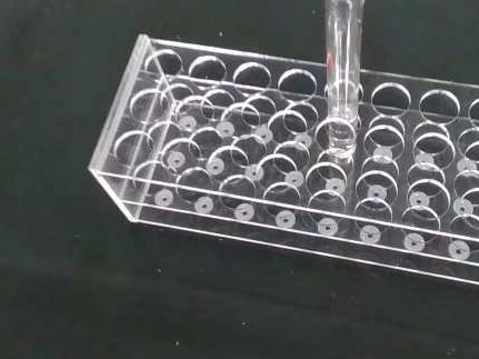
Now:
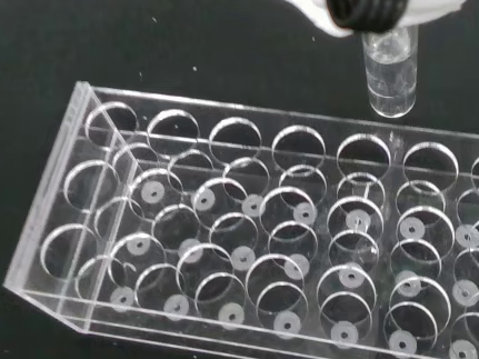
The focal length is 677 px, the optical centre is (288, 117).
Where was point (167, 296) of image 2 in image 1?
[197, 197]
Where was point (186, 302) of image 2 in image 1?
[210, 202]
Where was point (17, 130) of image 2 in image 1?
[84, 75]
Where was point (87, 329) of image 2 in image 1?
[137, 217]
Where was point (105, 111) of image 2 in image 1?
[157, 58]
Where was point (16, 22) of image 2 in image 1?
out of view
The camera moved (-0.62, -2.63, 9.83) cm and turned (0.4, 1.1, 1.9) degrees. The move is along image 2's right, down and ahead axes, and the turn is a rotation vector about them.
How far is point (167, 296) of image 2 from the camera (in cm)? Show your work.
In image 1: (197, 197)
Lens distortion: small
Corrected for the turn = (197, 197) rotated by (-0.4, -1.1, -1.9) degrees = (186, 205)
Shift in y = 205 − 296 = -91 px
Pixels from centre = 205 − 117 = 88 px
Depth = (focal length × move down − pixels from centre × move ahead) / shift = (677 × (-2.63) − 88 × 9.83) / (-91) = (-1780.51 − 865.04) / (-91) = -2645.55 / (-91) = 29.1 cm
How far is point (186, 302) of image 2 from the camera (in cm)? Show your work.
In image 1: (210, 202)
Lens distortion: small
Corrected for the turn = (210, 202) rotated by (-0.4, -1.1, -1.9) degrees = (200, 210)
Shift in y = 210 − 302 = -92 px
Pixels from centre = 210 − 117 = 93 px
Depth = (focal length × move down − pixels from centre × move ahead) / shift = (677 × (-2.63) − 93 × 9.83) / (-92) = (-1780.51 − 914.19) / (-92) = -2694.7 / (-92) = 29.3 cm
